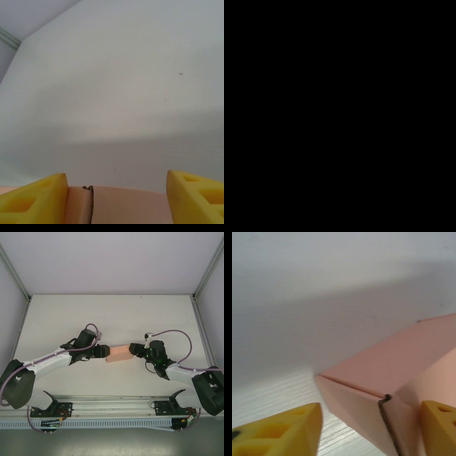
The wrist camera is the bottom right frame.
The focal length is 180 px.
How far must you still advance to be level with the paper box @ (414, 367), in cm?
1.2 cm.
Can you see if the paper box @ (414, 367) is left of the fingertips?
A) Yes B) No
B)
